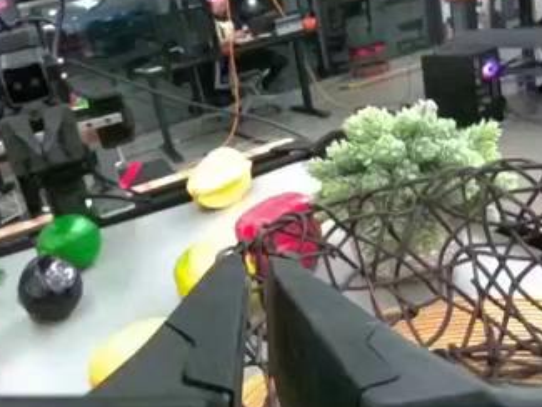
Someone who gets it wrong says the glossy dark purple fruit at (50, 279) is on which side of the gripper in the camera view, left or right? right
If we cropped this photo down to only its left half, would the glossy dark purple fruit at (50, 279) still be in it? yes
As seen from the camera, a string stretched from the gripper to the yellow fruit at (105, 356) would run in which direction, left or right? left
Is it false that the yellow fruit at (105, 356) sits left of the photo's centre? no
